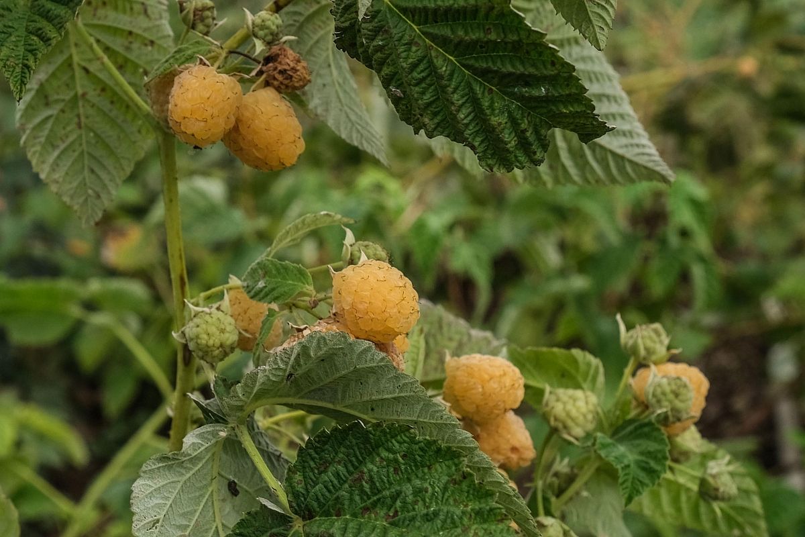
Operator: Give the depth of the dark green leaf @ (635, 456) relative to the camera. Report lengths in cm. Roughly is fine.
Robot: 31 cm
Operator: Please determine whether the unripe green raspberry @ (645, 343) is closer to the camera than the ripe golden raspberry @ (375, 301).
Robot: no
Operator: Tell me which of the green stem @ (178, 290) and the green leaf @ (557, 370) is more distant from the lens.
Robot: the green leaf
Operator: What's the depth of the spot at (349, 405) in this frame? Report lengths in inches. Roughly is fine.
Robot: 10 in
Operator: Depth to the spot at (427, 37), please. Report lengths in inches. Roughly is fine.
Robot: 10 in
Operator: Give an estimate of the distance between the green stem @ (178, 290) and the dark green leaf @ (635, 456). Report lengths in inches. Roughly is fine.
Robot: 4 in
